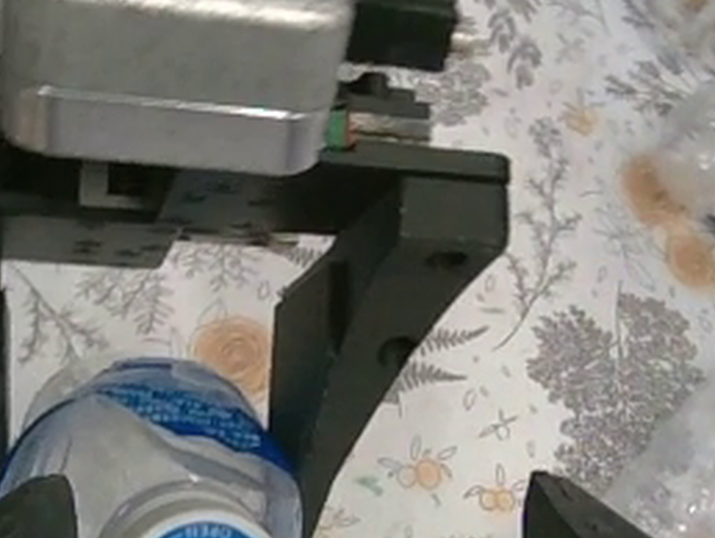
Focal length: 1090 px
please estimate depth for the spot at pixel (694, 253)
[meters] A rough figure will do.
0.56 m

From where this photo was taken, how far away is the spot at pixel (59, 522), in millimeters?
135 mm

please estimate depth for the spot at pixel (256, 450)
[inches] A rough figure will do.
9 in

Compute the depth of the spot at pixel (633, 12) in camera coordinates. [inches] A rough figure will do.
24 in

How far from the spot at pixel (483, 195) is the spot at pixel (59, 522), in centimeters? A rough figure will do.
10 cm

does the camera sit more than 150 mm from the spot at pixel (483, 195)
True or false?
true

